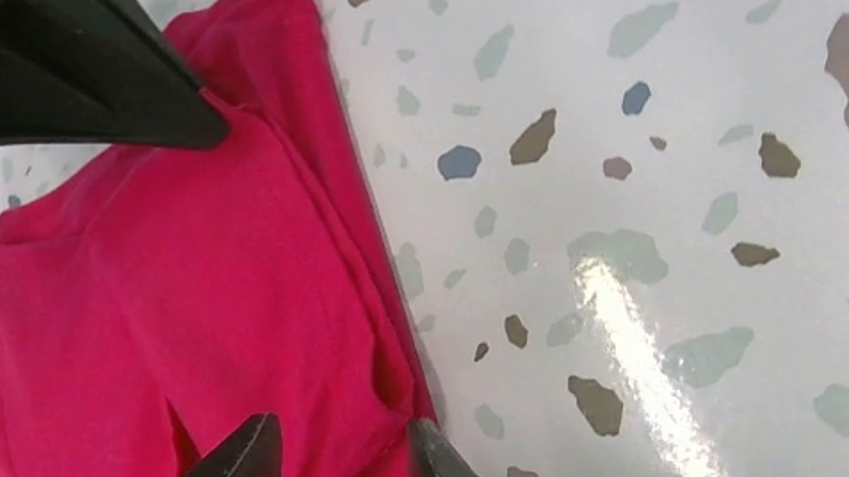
the cloth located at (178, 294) forward distance from tips along the tool axis (millimeters): 101
the cloth lateral position vs fingertips (millimeters; positive means right): -68
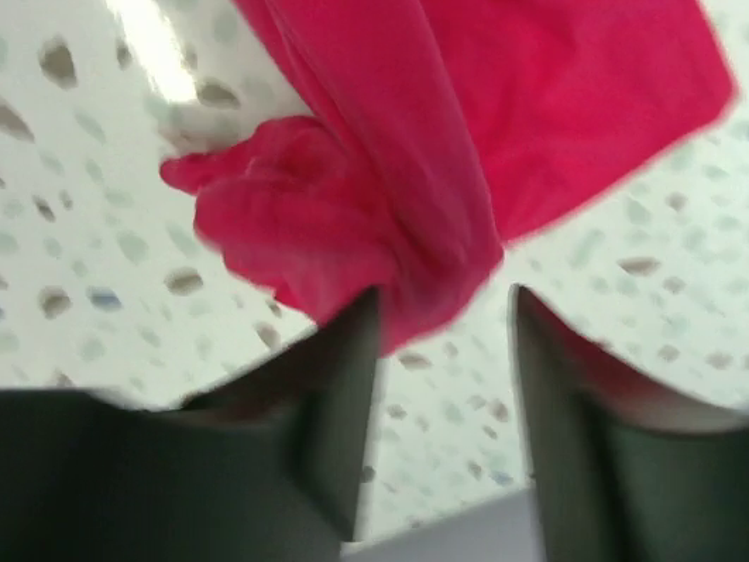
the cloth located at (488, 68) forward distance from tips along the tool axis (millimeters): 171
the cloth located at (488, 68) lateral position vs fingertips (millimeters; count right as positive): +21
